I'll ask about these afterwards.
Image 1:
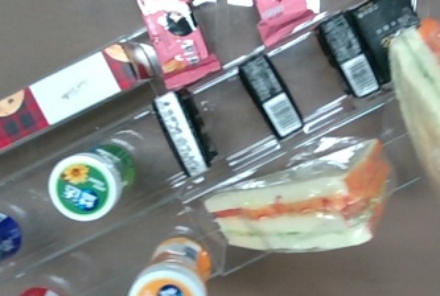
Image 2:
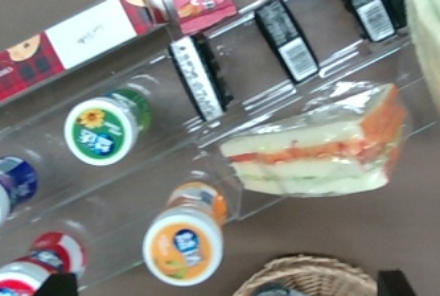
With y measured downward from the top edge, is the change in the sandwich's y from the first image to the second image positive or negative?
Negative.
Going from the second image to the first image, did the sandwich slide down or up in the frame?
Down.
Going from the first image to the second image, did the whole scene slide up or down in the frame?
Up.
